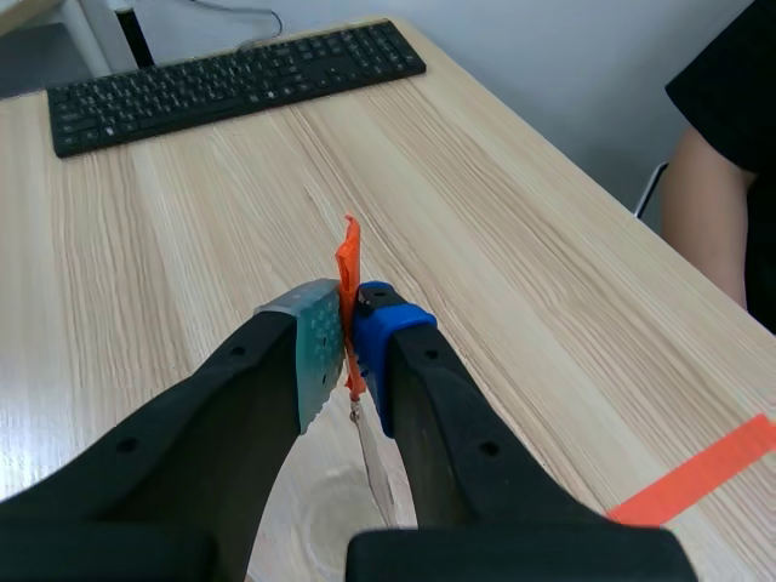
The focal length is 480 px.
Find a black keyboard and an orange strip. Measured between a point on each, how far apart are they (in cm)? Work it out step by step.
Black keyboard: pixel (103, 112), depth ≈ 51.1 cm
Orange strip: pixel (701, 473), depth ≈ 30.0 cm
Difference in the image plane ≈ 60.2 cm
Depth difference = 51.1 - 30.0 = 21.1 cm
Straight-line distance = √(difference in the image plane² + depth difference²) = √(60.2² + 21.1²) = 63.8 cm
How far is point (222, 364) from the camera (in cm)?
8.4
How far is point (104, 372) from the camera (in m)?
0.34
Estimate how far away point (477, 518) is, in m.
0.06
